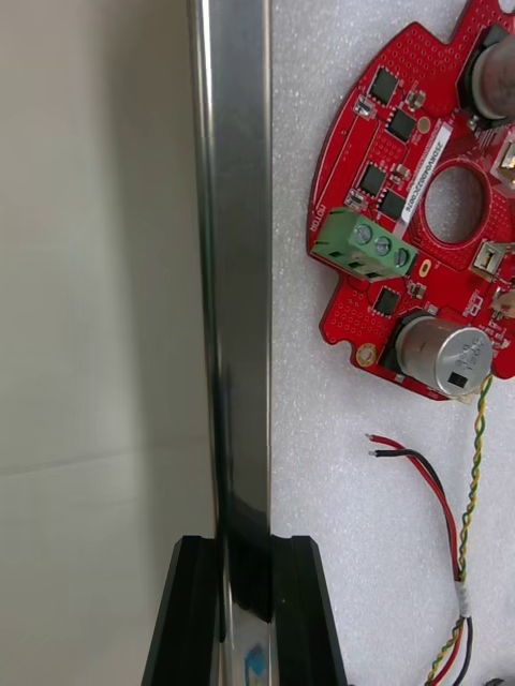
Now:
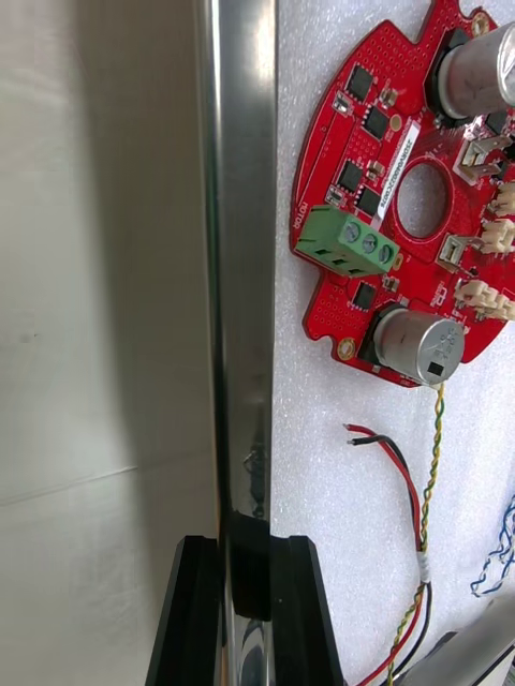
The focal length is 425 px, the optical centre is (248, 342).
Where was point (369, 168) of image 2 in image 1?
moved
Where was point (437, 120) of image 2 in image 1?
moved
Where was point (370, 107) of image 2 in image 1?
moved
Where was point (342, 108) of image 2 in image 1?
moved
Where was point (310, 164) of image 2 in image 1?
moved
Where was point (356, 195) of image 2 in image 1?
moved
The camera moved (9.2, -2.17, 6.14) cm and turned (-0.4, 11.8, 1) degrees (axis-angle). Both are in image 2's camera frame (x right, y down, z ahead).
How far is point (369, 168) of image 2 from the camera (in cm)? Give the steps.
Same point in image 1: it moved, so can't triangulate
Estimated depth ≈ 12.9 cm
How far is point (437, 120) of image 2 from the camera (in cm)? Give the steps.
Same point in image 1: it moved, so can't triangulate
Estimated depth ≈ 13.4 cm
